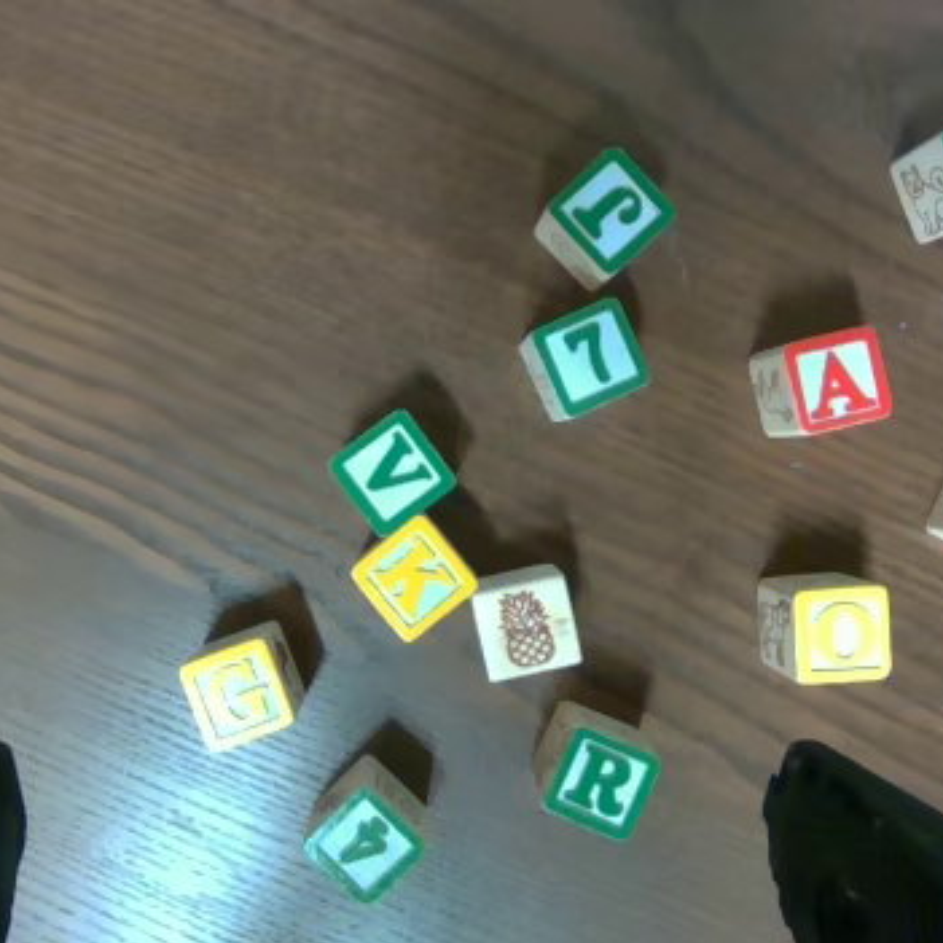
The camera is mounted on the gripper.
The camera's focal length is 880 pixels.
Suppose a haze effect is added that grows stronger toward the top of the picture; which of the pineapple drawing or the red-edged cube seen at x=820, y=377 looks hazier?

the red-edged cube

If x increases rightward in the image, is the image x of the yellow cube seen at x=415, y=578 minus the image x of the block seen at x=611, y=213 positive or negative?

negative

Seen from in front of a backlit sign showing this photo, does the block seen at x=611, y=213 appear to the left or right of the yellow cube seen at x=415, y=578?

right

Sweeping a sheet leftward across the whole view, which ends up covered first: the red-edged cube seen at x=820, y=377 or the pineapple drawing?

the red-edged cube

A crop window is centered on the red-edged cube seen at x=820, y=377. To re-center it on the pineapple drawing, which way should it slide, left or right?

left

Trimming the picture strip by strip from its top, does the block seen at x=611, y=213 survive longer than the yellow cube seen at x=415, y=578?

no

